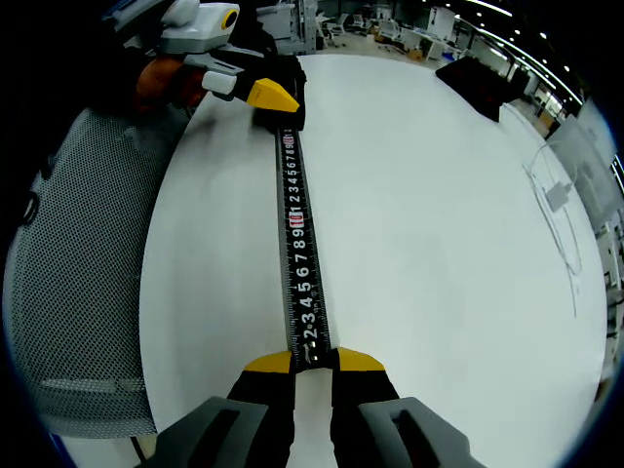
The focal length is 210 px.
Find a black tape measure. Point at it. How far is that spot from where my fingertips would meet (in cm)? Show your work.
Where the fingertips would meet: at (319, 342), depth ≈ 12.5 cm
Black tape measure: at (304, 299), depth ≈ 11.6 cm
Forward = object depth - fingertip depth = 11.6 - 12.5 = -0.9 cm
Right of the fingertips ≈ -0.9 cm
Down from the fingertips ≈ -3.2 cm
Straight-line distance = √(forward² + right² + down²) = √((-0.9)² + (-0.9)² + (-3.2)²) = 3.4 cm
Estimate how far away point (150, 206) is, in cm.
18.9
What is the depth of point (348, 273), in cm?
14.6
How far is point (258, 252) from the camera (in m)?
0.153
